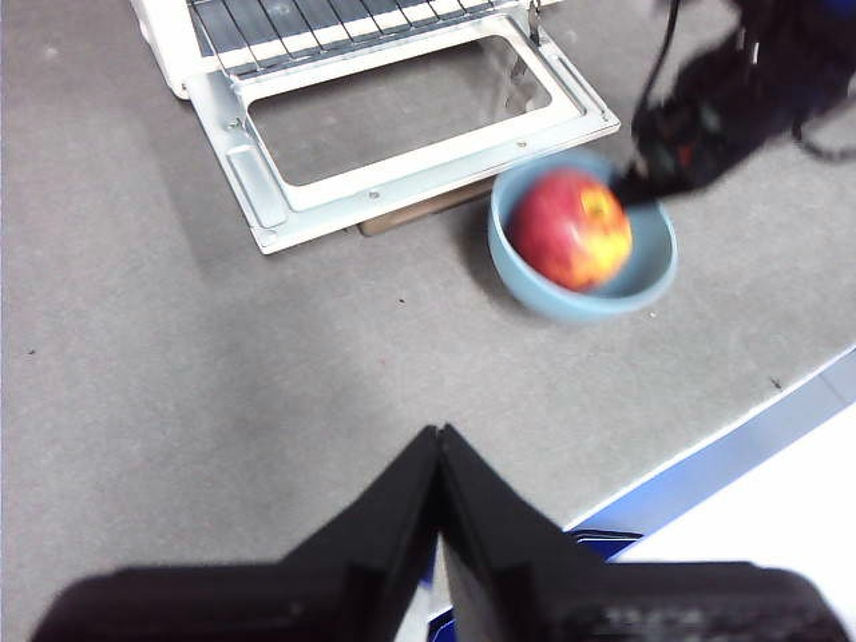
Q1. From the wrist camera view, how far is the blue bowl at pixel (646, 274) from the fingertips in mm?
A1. 325 mm

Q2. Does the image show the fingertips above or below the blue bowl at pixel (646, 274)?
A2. below

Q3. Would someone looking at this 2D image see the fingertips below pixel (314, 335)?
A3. yes

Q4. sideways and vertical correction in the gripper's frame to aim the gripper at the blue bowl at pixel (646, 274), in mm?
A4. right 139 mm and down 43 mm

